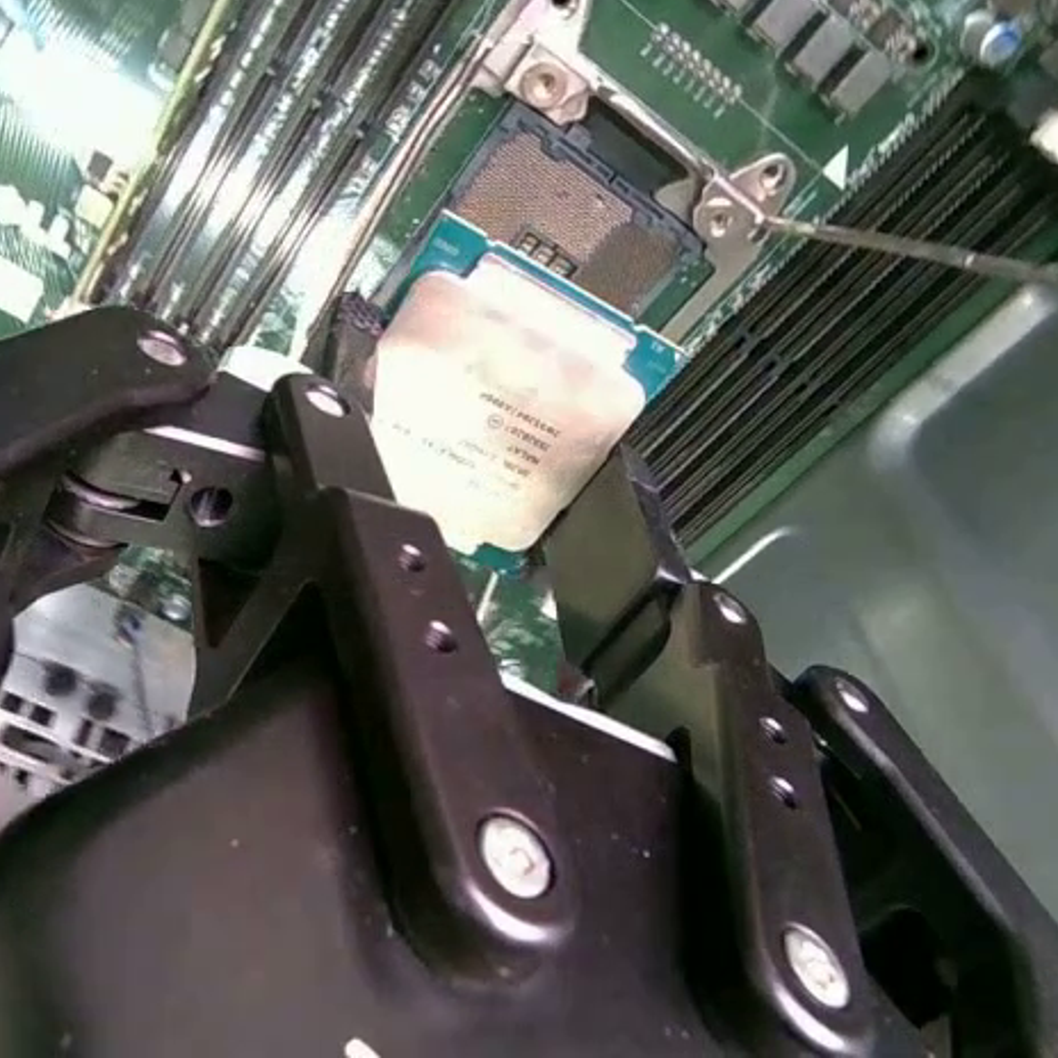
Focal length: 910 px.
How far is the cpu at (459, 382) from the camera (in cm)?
15.2
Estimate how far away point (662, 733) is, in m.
0.106
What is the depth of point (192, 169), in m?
0.185
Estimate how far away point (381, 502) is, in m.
0.094
